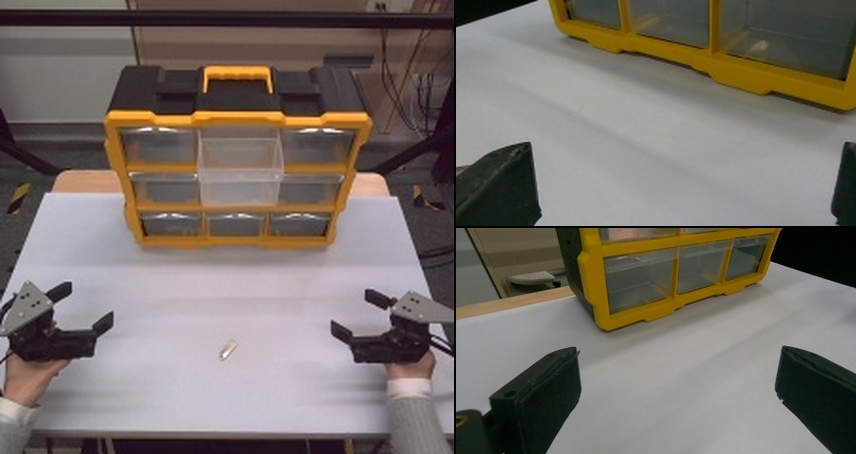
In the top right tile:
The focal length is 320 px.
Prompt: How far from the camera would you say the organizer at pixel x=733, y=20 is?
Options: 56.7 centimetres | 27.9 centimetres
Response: 27.9 centimetres

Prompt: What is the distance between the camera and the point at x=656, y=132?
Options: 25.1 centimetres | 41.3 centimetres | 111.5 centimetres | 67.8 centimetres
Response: 25.1 centimetres

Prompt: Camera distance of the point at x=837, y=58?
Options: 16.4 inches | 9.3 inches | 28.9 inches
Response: 9.3 inches

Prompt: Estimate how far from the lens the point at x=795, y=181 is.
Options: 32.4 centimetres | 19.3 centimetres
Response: 19.3 centimetres

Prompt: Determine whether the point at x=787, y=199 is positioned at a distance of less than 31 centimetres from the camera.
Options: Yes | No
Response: Yes

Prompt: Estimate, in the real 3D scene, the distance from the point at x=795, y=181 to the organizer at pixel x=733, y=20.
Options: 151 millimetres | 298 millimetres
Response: 151 millimetres

